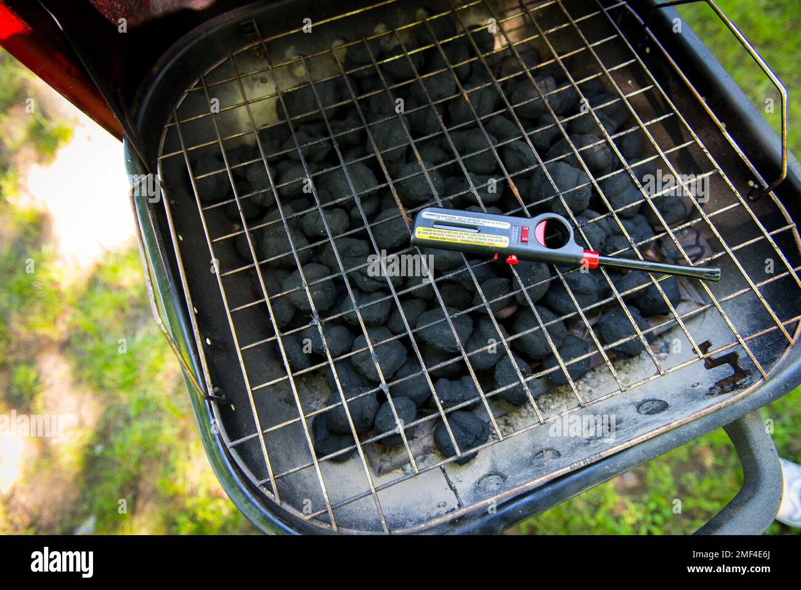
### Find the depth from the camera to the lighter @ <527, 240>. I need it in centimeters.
Estimated at 58.7 cm.

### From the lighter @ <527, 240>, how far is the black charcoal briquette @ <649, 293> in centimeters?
That's roughly 14.0 cm.

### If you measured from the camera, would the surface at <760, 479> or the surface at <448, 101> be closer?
The surface at <760, 479> is nearer.

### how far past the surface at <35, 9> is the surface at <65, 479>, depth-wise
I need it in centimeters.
Estimated 31.2 cm.

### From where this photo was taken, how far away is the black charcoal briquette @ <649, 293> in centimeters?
Around 64.7 cm.

